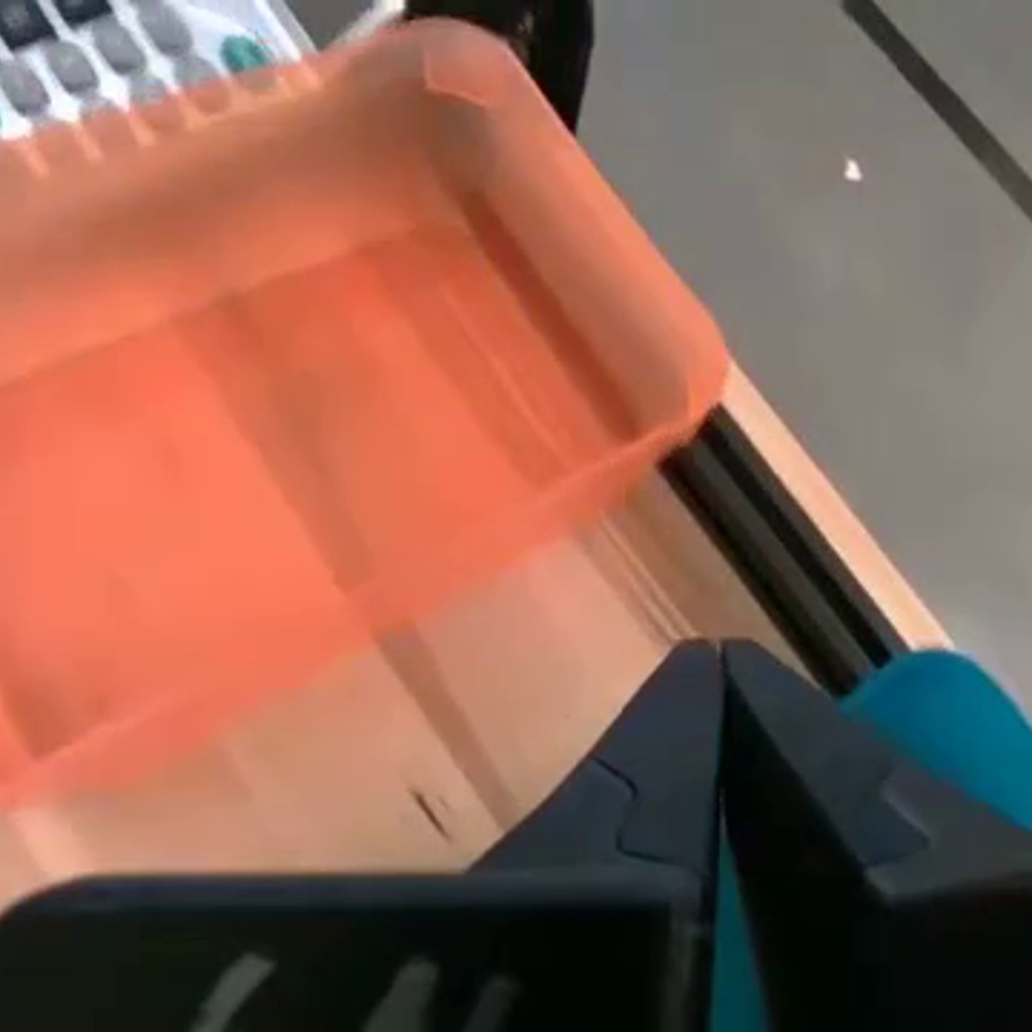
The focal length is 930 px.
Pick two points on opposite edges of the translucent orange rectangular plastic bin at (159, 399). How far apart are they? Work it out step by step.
Real size ≈ 13.3 cm
Edges: (88, 128), (332, 656)
Size in pixels = √((332 − 88)² + (656 − 128)²) = 582 px
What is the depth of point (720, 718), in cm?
8.4
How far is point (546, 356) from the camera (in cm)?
28.0
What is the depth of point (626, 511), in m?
0.271
